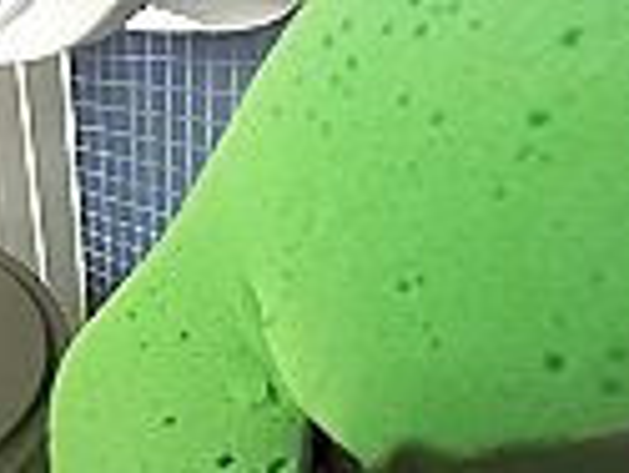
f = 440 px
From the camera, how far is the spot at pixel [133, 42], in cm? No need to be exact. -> 85cm
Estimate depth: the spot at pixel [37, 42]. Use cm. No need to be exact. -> 40cm
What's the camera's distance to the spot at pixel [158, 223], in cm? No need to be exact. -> 93cm
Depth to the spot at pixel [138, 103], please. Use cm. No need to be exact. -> 88cm
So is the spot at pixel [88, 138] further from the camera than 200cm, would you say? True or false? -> false
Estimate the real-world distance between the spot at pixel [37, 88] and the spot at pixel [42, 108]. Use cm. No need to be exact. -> 4cm
